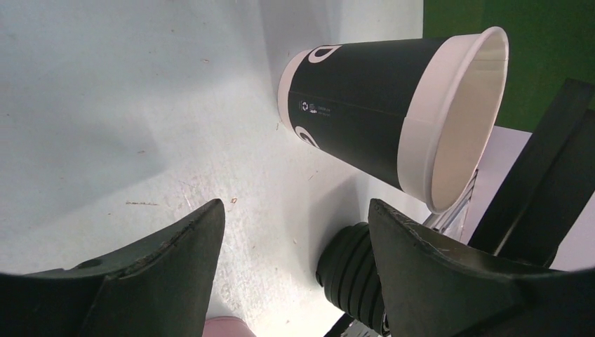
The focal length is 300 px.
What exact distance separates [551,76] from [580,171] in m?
0.22

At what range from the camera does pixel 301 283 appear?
288mm

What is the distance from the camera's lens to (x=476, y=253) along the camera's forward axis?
3.21 inches

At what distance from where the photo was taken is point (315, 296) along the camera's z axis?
31.6 centimetres

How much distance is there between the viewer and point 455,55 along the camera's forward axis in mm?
118

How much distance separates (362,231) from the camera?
0.943 ft

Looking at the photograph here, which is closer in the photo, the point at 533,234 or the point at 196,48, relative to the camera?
the point at 533,234

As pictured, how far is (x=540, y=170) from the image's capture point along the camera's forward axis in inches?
3.51

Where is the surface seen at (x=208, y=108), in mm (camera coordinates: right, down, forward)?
(-49, -33, 163)

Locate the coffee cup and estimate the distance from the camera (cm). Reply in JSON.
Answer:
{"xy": [365, 112], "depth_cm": 14.1}

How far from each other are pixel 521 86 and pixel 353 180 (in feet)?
0.57

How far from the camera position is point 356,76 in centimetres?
14.6

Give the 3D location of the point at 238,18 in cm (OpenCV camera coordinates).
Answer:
(-3.2, -8.0, 15.9)

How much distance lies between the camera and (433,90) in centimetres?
11.7

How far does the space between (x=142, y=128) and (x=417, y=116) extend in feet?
0.40

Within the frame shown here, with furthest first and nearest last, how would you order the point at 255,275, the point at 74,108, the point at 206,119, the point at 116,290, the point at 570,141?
the point at 255,275 → the point at 206,119 → the point at 74,108 → the point at 570,141 → the point at 116,290

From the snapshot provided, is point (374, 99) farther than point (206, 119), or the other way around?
point (206, 119)

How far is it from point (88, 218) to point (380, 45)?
0.16m
